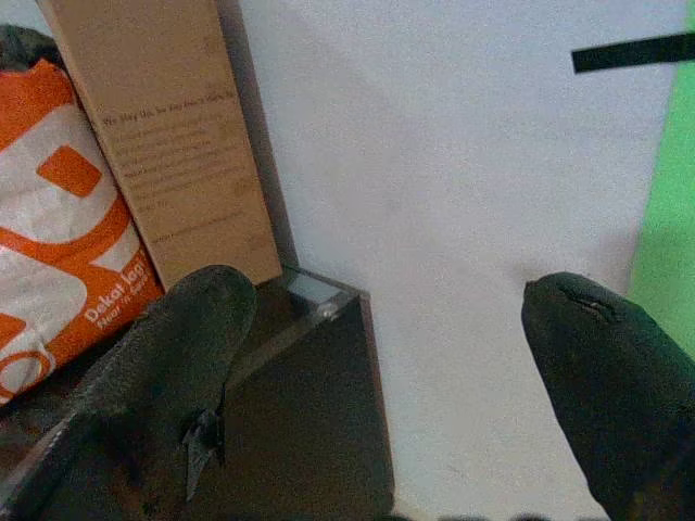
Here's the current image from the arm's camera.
Prompt: What's the distance to the point at <477, 265> from the camera position? I need it in m. No need to be exact. Just the number.
Response: 0.48

Prompt: Does the point at <501, 252> sit beyond the 0.2 m mark from the camera? (Y/N)
Response: Y

Prompt: which one closer to camera, the point at <351, 190> or the point at <405, 29>?
Response: point at <405, 29>

